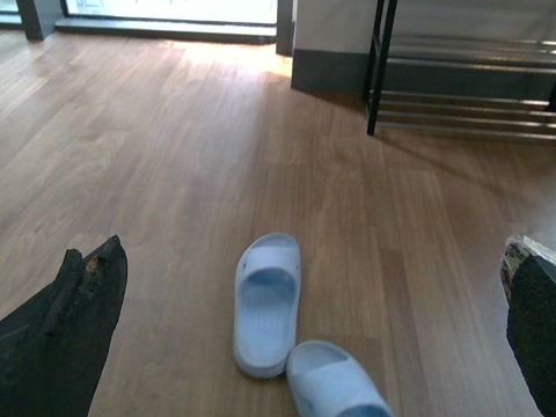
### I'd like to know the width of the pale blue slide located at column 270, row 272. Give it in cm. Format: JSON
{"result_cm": 8.6}

